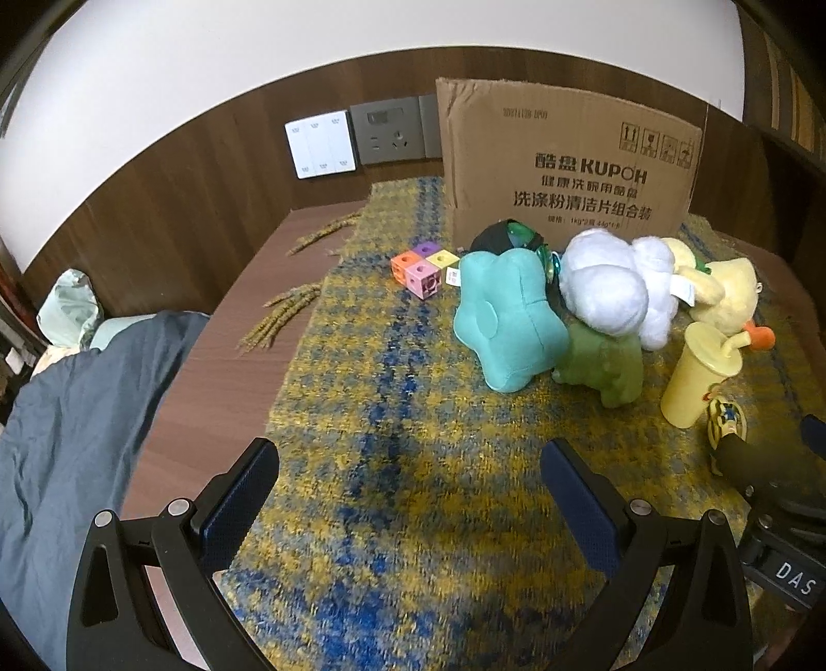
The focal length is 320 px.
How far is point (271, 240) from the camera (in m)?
0.378
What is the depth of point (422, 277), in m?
0.226
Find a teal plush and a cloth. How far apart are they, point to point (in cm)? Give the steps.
Teal plush: pixel (506, 320), depth: about 15.1 cm
Cloth: pixel (408, 539), depth: about 13.1 cm
Difference across the image: about 11.4 cm
Depth difference = 15.1 - 13.1 = 2.0 cm
Straight-line distance = sqrt(difference across the image^2 + depth difference^2) = sqrt(11.4^2 + 2.0^2) = 11.6 cm
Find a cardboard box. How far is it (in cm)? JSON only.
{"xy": [563, 161], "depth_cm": 19.2}
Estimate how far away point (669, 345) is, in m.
0.179
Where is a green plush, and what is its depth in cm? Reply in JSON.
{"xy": [600, 362], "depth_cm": 14.5}
